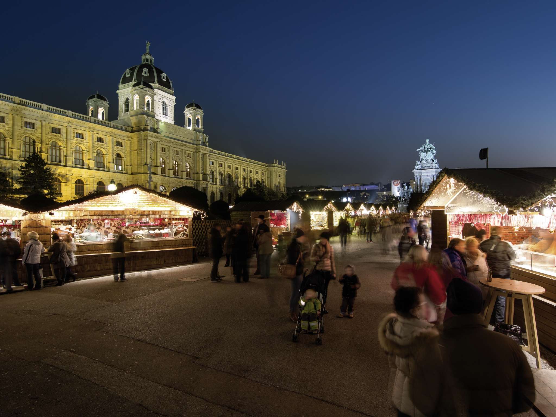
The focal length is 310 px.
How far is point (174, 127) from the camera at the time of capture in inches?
2535

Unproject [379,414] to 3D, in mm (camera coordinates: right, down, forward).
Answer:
(999, 2017, 3036)

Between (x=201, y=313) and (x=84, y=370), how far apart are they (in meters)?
2.33

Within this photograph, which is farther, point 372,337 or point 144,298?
point 144,298

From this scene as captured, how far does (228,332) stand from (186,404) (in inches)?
73.3

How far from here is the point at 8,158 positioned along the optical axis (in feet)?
125

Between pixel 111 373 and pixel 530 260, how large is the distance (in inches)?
270

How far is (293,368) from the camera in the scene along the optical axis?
391 cm

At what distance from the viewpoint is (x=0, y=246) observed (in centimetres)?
760

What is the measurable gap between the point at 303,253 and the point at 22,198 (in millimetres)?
40077

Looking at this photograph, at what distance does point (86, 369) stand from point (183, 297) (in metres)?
3.26

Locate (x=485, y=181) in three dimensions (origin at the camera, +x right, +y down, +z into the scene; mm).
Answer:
(4754, -618, 7089)

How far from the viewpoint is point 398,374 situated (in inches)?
85.1

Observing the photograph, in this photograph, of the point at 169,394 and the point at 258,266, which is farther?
the point at 258,266

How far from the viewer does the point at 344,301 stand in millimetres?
5718

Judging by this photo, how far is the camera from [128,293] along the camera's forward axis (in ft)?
24.9

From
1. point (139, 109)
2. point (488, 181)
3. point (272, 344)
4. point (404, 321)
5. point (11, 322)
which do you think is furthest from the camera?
point (139, 109)

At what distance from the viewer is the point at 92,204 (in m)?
10.9

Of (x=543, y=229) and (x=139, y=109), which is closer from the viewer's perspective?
(x=543, y=229)

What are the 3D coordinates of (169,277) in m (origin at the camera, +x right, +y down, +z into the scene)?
(-3.35, 2.13, 9.55)

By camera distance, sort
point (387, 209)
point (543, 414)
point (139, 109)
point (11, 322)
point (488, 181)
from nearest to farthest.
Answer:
point (543, 414), point (11, 322), point (488, 181), point (387, 209), point (139, 109)

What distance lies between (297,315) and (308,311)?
3.44ft

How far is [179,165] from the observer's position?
207 ft
